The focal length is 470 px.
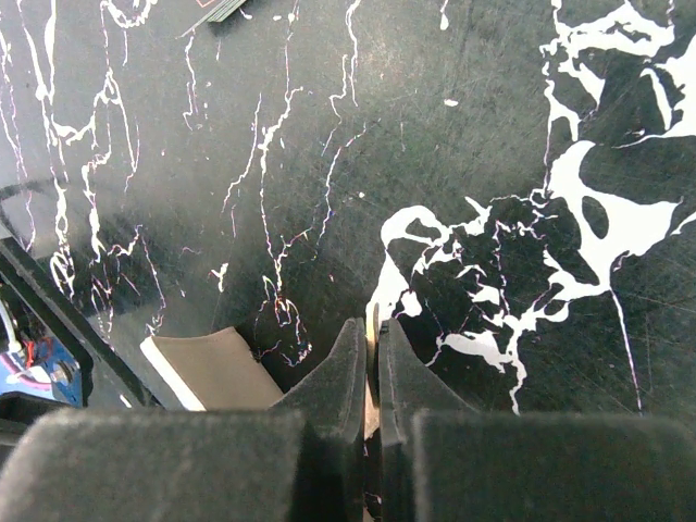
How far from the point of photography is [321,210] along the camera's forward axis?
0.152 metres

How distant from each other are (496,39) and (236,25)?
8.4 cm

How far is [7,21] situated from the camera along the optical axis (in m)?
0.237

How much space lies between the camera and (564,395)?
121 millimetres

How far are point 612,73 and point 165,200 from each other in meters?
0.175

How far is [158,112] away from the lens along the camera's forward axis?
188 millimetres

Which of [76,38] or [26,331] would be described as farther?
[26,331]

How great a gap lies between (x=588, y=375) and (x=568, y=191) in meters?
0.048

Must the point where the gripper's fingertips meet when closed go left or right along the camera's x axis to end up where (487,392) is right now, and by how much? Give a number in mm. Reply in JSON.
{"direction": "right", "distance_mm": 33}

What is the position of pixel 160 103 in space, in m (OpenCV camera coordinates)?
(-0.072, -0.060, 0.186)

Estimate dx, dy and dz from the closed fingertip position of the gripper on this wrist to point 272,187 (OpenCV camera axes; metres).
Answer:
(-0.034, -0.045, 0.014)

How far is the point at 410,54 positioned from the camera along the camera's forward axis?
11.5 centimetres

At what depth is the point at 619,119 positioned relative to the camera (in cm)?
9.2

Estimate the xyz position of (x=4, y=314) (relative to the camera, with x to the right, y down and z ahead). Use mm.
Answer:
(-255, 40, 366)

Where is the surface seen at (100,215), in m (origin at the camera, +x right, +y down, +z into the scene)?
(-0.127, -0.023, 0.250)

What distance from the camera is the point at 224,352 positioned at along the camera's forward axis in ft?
0.616

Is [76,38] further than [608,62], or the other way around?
[76,38]

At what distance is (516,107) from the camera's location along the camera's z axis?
0.342ft

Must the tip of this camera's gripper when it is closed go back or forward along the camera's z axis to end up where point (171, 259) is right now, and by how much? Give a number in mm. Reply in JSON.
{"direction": "forward", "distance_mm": 74}

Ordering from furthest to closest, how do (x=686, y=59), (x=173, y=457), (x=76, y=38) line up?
(x=76, y=38)
(x=686, y=59)
(x=173, y=457)

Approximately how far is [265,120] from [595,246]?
0.105 m

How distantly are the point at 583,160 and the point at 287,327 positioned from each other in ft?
0.406

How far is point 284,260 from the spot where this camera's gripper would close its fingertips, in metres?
0.044

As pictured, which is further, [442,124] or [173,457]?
[442,124]

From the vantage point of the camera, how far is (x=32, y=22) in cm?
22.3

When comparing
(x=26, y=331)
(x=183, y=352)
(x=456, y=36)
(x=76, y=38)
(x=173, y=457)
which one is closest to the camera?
(x=173, y=457)

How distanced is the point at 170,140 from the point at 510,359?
150 millimetres
